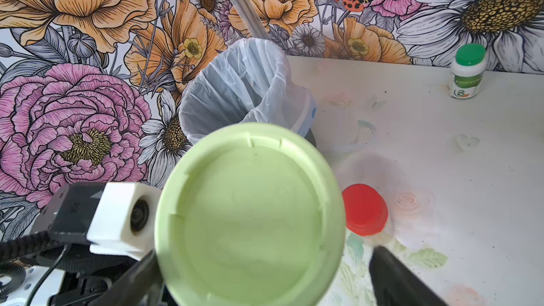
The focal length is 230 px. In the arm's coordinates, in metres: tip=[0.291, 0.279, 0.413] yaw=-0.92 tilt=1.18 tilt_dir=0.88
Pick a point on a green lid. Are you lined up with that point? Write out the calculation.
Green lid: pixel (249, 223)
Spot straight below the gripper: (382, 300)
Error right in the picture ≈ -0.002 m
Error up in the picture ≈ 0.010 m
Picture right, in the arm's axes = (cos(yaw), sin(yaw)) = (cos(-0.92), sin(-0.92)) = (0.606, -0.796)
Picture up, in the arm's axes = (-sin(yaw), cos(yaw)) = (0.796, 0.606)
Move = error right × picture right + error up × picture up = -0.002 × (0.606, -0.796) + 0.010 × (0.796, 0.606) = (0.007, 0.008) m
Target = tip + move = (0.291, 0.279) + (0.007, 0.008) = (0.298, 0.287) m
Length of the move = √(0.007² + 0.008²) = 0.011 m
Lined up (within 0.02 m)? 0.011 < 0.02, so yes
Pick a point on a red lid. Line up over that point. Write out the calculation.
Red lid: pixel (365, 206)
Spot straight below the gripper: (382, 300)
Error right in the picture ≈ 0.019 m (measured parallel to the ground, though from here the point appears left of the landing spot)
Error up in the picture ≈ 0.104 m
Picture right, in the arm's axes = (cos(yaw), sin(yaw)) = (cos(-0.92), sin(-0.92)) = (0.606, -0.796)
Picture up, in the arm's axes = (-sin(yaw), cos(yaw)) = (0.796, 0.606)
Move = error right × picture right + error up × picture up = 0.019 × (0.606, -0.796) + 0.104 × (0.796, 0.606) = (0.094, 0.048) m
Target = tip + move = (0.291, 0.279) + (0.094, 0.048) = (0.385, 0.327) m
Length of the move = √(0.094² + 0.048²) = 0.106 m
Already lined up (within 0.02 m)? 0.106 ≥ 0.02, so no
